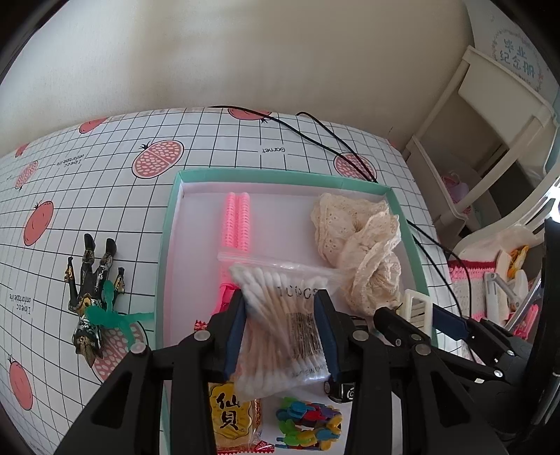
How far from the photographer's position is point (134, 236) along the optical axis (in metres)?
0.171

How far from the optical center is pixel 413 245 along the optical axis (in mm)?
188

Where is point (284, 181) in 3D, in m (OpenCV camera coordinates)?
(0.007, -0.058, 0.204)

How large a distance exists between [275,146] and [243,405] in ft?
0.895

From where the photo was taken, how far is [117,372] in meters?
0.047

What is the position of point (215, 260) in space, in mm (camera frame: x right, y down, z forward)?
(-51, 16, 174)

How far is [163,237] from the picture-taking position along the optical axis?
0.147 metres

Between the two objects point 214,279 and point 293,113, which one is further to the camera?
point 293,113

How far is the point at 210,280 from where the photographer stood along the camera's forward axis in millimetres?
165

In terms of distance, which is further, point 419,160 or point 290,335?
point 419,160

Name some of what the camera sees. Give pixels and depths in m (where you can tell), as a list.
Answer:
- white shelf (490,140)
- cream lace scrunchie (361,245)
- shallow teal-rimmed box (168,224): 0.155 m
- snack pack (231,417): 0.100 m

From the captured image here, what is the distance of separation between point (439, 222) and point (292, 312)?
1.168ft

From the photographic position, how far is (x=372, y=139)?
0.319 meters

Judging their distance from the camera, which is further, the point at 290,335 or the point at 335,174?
the point at 335,174

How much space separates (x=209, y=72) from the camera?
0.905 ft

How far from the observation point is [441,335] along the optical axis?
0.584 feet

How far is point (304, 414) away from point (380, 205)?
18.7 centimetres

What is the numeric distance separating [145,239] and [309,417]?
197 mm
